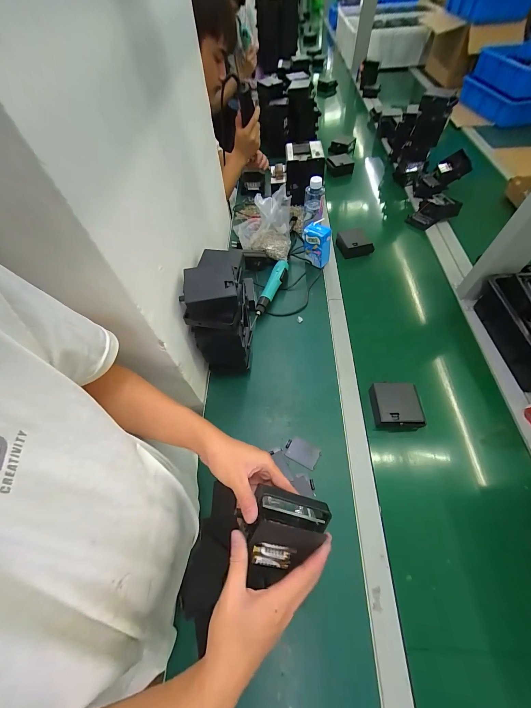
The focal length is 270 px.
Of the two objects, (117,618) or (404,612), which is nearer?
(117,618)

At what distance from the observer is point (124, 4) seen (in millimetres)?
286

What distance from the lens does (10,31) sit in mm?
368

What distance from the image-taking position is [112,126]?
1.447ft

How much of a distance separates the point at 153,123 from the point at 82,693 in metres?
0.689

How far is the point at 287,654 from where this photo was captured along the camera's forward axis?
38.8 cm

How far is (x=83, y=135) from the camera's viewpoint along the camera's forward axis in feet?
1.545

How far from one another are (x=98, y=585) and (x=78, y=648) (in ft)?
0.150

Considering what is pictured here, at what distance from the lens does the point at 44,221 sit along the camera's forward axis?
9.58 inches

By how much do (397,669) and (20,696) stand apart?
44.7cm

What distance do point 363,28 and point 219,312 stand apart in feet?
7.431

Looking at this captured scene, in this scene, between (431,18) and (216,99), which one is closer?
(216,99)

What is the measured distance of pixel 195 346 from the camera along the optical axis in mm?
559

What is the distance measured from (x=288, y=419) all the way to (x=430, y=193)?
0.978m

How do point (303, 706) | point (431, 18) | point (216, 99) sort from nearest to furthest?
1. point (303, 706)
2. point (216, 99)
3. point (431, 18)

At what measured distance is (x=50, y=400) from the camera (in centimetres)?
22.6

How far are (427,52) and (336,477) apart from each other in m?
2.806

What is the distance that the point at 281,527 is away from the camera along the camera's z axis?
0.977 feet

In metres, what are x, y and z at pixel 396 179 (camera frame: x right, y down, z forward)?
(0.552, -0.734, 1.131)

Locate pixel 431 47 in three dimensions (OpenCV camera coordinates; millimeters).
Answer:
(1115, -2058, 1809)

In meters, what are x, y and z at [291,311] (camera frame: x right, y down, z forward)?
(0.071, -0.115, 0.725)

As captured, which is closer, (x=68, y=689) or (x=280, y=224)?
(x=68, y=689)

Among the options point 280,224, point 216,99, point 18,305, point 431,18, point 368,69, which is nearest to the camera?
point 18,305
